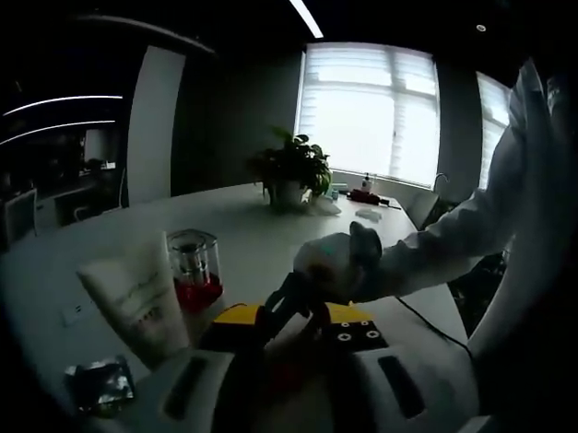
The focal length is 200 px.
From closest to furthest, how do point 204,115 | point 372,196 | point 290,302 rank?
point 290,302, point 372,196, point 204,115

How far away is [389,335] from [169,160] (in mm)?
2976

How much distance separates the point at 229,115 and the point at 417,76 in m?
2.66

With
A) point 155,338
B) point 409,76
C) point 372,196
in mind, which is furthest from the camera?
point 409,76

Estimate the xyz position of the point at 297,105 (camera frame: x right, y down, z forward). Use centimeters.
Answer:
(10.0, -139.3, 215.4)

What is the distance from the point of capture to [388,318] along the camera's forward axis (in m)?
0.26

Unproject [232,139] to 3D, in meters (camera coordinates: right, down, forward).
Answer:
(-0.824, -1.123, 2.601)

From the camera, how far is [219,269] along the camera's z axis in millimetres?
368

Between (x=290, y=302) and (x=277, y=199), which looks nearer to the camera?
(x=290, y=302)

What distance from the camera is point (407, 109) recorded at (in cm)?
167.5

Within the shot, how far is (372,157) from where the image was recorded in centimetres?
202.4

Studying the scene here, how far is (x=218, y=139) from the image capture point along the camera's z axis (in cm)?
270.8

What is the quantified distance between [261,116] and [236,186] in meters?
1.55

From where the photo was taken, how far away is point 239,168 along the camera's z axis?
2658mm

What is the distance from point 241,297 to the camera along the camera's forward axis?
0.30 m

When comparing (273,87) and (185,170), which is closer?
(273,87)

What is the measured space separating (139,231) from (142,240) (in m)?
0.08

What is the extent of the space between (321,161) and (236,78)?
263.2 centimetres

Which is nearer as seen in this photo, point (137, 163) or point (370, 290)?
point (370, 290)

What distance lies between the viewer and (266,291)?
1.055 ft

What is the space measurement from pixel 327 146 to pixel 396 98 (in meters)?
1.09

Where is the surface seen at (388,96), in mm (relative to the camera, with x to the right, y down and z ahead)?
(1160, -1412, 1734)

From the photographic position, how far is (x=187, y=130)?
2401 millimetres
